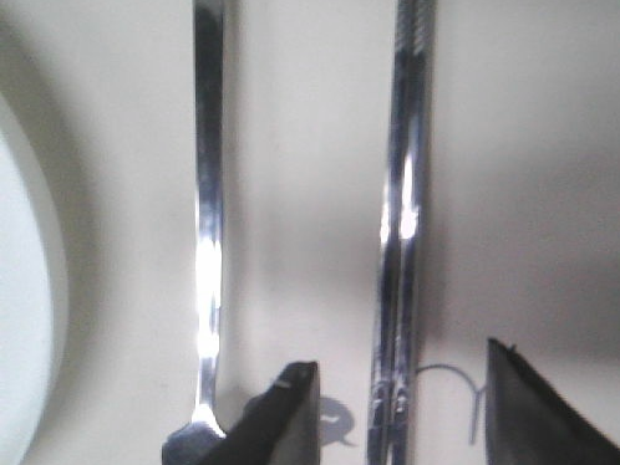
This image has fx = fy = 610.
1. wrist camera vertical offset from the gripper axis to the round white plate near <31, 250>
0.011 meters up relative to the gripper axis.
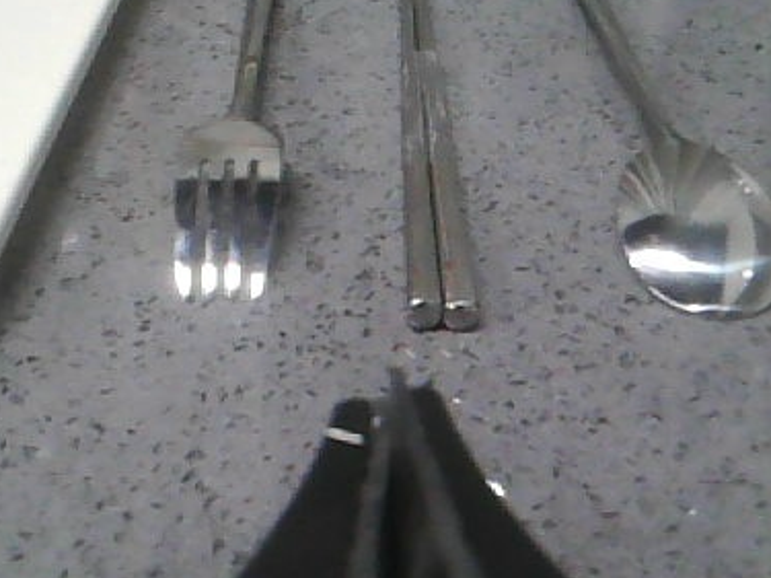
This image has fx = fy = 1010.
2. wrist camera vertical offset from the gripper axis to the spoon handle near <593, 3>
0.014 meters up relative to the gripper axis.
